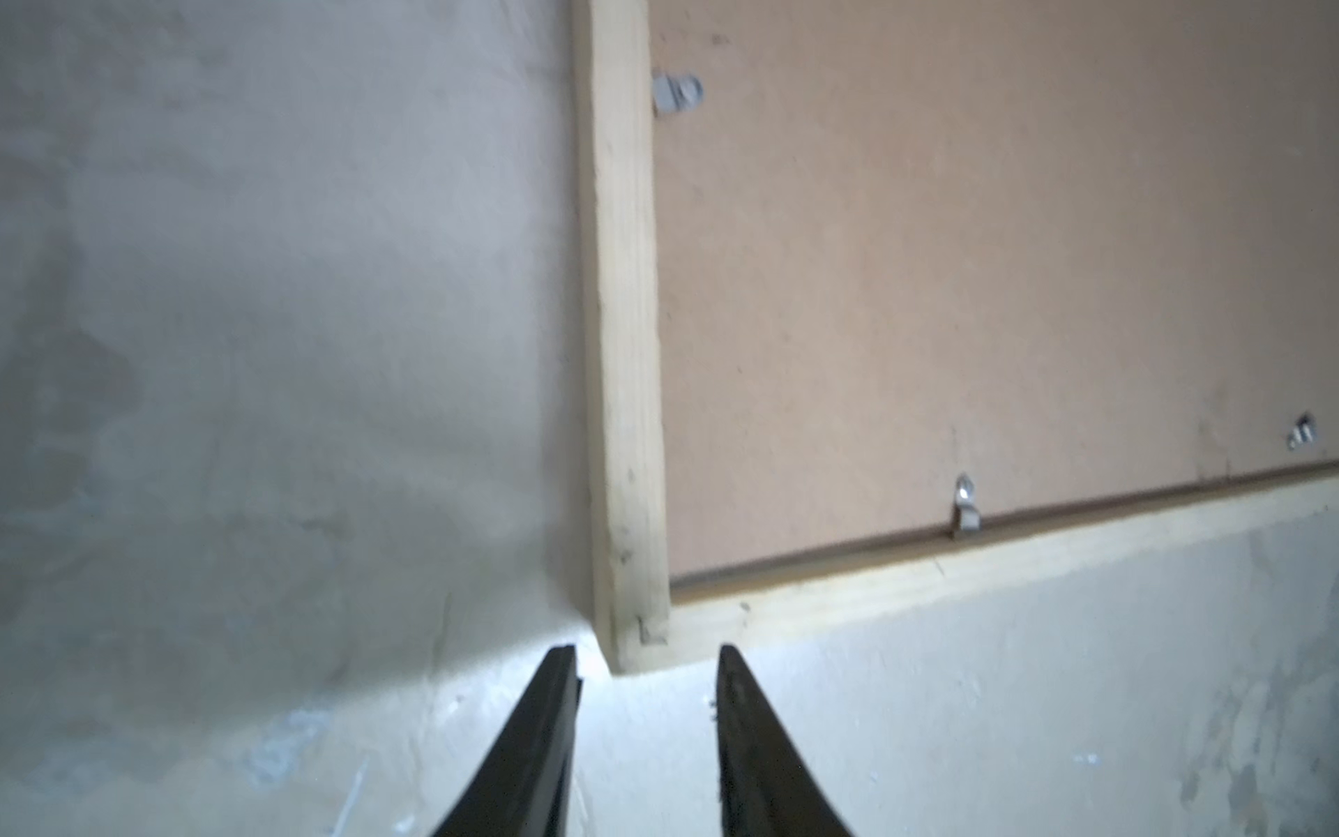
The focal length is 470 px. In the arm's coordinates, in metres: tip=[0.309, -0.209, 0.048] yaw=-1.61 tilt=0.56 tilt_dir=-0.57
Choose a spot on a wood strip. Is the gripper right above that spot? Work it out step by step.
Wood strip: pixel (611, 33)
Where the gripper would land: (618, 635)
Gap right in the image ≈ -0.002 m
Gap up in the image ≈ 0.132 m
Image right, in the arm's axes = (cos(yaw), sin(yaw)) = (cos(-1.61), sin(-1.61)) = (-0.039, -0.999)
Image up, in the arm's axes = (-sin(yaw), cos(yaw)) = (0.999, -0.039)
Move = gap right × image right + gap up × image up = -0.002 × (-0.039, -0.999) + 0.132 × (0.999, -0.039) = (0.132, -0.003) m
Target = tip + move = (0.309, -0.209) + (0.132, -0.003) = (0.441, -0.212) m
Distance to move = √(0.132² + (-0.003)²) = 0.132 m
Lined up (within 0.02 m)? 0.132 ≥ 0.02, so no
